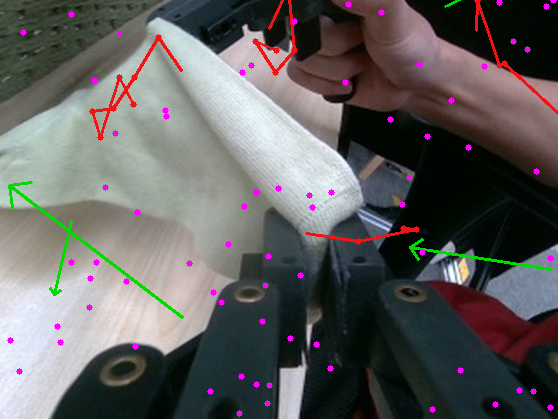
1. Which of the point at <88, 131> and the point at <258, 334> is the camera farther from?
the point at <88, 131>
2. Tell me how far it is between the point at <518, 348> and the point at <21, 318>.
11.5 inches
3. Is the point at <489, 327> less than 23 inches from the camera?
yes
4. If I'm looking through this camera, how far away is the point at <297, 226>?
3.6 inches
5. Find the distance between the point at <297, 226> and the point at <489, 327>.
10.1 inches
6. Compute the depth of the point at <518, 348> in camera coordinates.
10.2 inches
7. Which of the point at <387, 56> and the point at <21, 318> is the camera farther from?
the point at <387, 56>
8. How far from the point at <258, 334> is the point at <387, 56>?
8.0 inches
